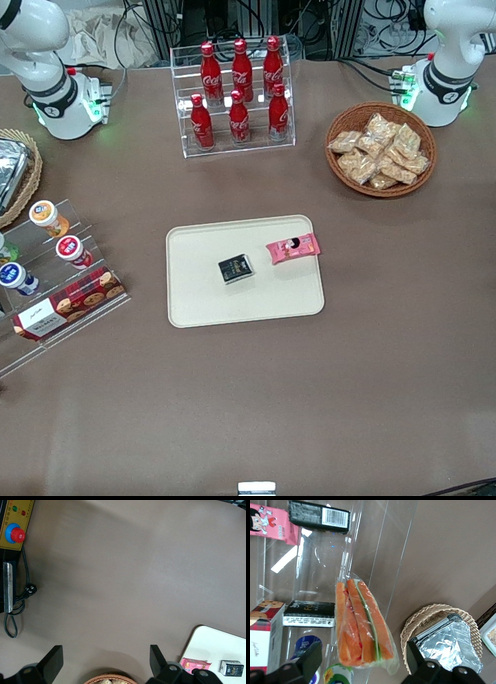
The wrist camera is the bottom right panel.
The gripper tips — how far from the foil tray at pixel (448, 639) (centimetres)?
Close to 35.5 cm.
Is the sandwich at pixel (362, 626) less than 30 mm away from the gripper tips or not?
yes
